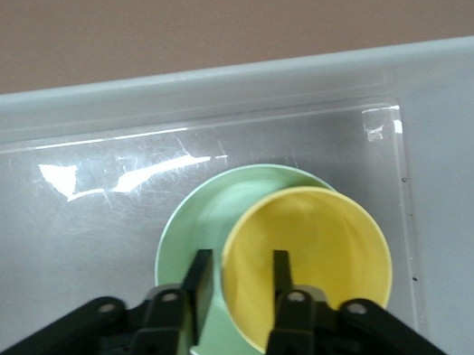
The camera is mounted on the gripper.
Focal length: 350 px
**Question:** Is the small yellow plastic cup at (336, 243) beyond where the jaws end up after a 6.7cm advance along their pointing direction? Yes or no?
**Answer:** no

**Question:** Which way to the small yellow plastic cup from the tool tip, left or right?
**Answer:** right

